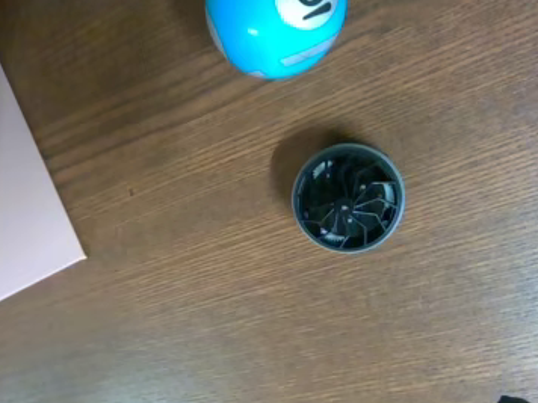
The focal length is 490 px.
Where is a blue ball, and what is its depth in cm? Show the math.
Location: (274, 17)
Endpoints: (209, 28), (340, 28)
Span in the image = 340 - 209 = 131 px
Real span: about 5.5 cm
Distance = focal length * real span / span in the image = 490 * 5.5 / 131 = 20.6 cm
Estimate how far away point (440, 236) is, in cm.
25.0
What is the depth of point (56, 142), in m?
0.299
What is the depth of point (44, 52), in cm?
28.6
